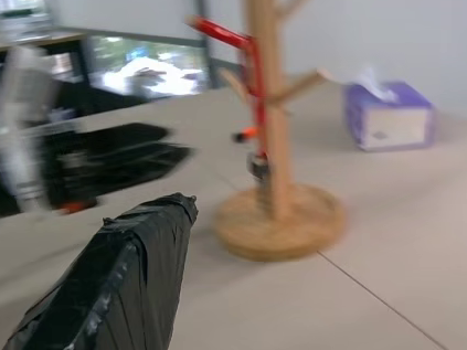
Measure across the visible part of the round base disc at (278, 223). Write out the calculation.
Physical size ≈ 12.4 cm
Endpoints: (215, 228), (344, 218)
Size in pixels = √((344 − 215)² + (228 − 218)²) = 129 px
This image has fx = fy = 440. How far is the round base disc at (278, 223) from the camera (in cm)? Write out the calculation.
Distance from the camera = focal length × physical size ÷ size in pixels = 440 × 12.4 ÷ 129 = 42.3 cm
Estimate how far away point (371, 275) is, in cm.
36.3
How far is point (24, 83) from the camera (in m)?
0.275
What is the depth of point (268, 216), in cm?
42.4
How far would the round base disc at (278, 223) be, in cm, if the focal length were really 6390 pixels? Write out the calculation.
Distance from the camera = focal length × physical size ÷ size in pixels = 6390 × 12.4 ÷ 129 = 614.2 cm
